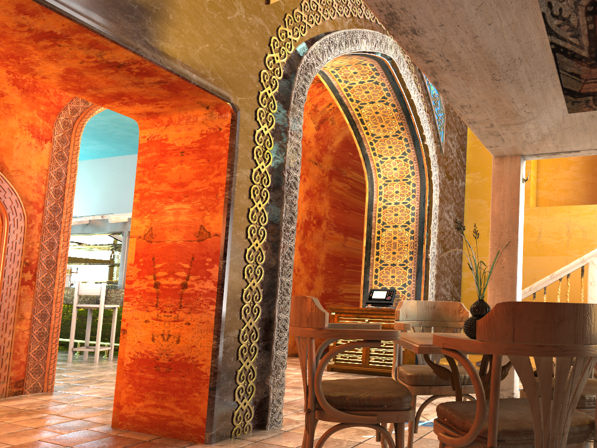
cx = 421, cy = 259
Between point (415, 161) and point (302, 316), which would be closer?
point (302, 316)

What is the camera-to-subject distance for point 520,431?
6.57ft

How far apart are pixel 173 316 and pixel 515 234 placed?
2.95m

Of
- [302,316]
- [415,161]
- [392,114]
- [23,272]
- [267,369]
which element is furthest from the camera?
[415,161]

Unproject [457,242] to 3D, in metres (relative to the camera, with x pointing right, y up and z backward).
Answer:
(0.77, 0.32, -9.68)

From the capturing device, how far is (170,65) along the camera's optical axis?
11.5 feet

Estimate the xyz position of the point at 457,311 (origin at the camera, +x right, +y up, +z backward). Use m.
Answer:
(0.33, -0.42, -4.09)

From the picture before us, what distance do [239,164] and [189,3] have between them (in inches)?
47.8

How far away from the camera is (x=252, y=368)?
4.31 meters

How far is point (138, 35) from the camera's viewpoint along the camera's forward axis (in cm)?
326

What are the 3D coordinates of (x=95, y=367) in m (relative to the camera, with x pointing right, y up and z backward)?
(-5.01, -1.68, -7.75)

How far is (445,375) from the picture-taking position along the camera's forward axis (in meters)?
3.05

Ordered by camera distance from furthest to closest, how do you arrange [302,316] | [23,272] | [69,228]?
[69,228] → [23,272] → [302,316]

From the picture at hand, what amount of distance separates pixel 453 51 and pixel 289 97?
2615mm

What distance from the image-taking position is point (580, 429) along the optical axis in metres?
2.10

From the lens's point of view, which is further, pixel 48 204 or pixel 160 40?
pixel 48 204

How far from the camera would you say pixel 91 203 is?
1215 cm

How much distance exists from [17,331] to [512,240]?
5.43 m

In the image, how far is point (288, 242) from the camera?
458 cm

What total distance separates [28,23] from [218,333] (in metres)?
2.35

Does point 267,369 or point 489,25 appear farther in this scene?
point 267,369

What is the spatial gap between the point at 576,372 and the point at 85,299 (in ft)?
33.3

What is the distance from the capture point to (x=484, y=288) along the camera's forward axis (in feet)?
9.90
